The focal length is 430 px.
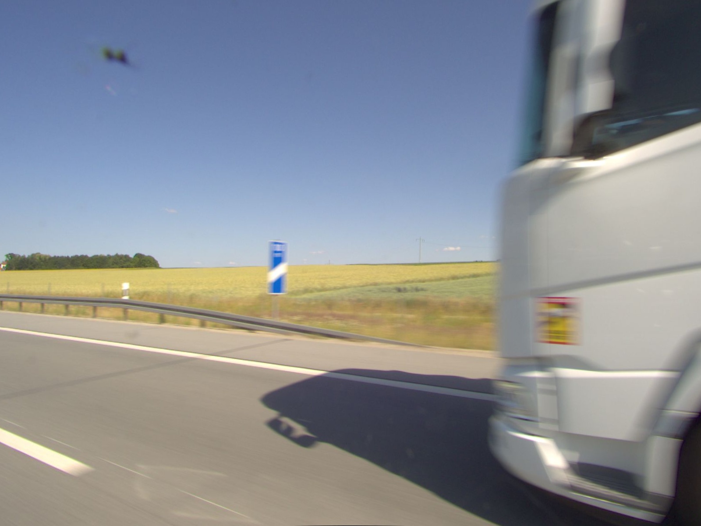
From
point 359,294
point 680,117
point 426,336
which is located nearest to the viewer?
point 680,117

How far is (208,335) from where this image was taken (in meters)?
10.8

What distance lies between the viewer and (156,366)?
7.11 m

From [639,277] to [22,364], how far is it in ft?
29.5

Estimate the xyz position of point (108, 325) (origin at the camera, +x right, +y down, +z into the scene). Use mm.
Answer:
(-7464, 1846, 13184)

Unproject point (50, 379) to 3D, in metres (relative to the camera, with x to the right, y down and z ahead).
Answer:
(-4.43, 1.65, 6.28)

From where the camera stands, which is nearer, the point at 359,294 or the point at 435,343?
the point at 435,343

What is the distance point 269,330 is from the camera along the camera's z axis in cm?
1133

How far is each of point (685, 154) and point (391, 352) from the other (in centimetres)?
679

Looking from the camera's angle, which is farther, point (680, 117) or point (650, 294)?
point (650, 294)

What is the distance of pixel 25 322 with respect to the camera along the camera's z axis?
14051mm

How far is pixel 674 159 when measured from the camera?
212 cm

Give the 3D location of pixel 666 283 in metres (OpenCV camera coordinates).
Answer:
(1.57, 0.10, 2.15)

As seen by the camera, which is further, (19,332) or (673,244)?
(19,332)

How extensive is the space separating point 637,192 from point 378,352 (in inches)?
260

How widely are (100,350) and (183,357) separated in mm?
2152

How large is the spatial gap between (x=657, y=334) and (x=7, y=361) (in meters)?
9.40

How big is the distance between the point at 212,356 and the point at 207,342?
1.87 metres

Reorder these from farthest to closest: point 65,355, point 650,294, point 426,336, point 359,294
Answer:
point 359,294 → point 426,336 → point 65,355 → point 650,294

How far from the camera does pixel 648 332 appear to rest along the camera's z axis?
223cm

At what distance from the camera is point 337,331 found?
1222 centimetres

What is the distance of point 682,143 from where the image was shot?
2030mm

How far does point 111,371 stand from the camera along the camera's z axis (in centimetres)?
678
